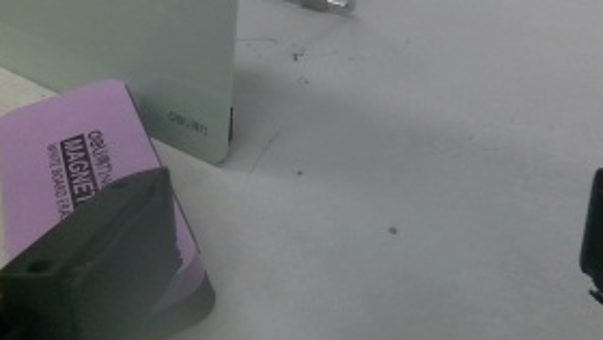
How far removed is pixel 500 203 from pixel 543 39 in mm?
126

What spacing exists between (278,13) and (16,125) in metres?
0.162

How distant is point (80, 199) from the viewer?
156mm

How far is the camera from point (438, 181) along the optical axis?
0.604 feet

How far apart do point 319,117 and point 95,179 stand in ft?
0.325

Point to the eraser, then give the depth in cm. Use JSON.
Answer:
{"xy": [82, 183], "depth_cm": 16.1}

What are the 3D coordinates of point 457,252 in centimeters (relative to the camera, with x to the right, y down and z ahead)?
(5.5, 2.9, 16.1)

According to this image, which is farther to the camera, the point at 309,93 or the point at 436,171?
the point at 309,93

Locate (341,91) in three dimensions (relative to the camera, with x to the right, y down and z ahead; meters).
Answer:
(0.020, -0.039, 0.230)

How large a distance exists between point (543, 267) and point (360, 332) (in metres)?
0.066

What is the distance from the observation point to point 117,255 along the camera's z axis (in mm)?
73

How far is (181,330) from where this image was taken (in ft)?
0.500

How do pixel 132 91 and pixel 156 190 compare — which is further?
pixel 132 91

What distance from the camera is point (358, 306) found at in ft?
0.497

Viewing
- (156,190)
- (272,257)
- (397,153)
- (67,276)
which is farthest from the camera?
(397,153)

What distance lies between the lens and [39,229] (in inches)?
5.69

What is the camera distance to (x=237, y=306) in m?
0.156

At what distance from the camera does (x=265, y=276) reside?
0.163 m
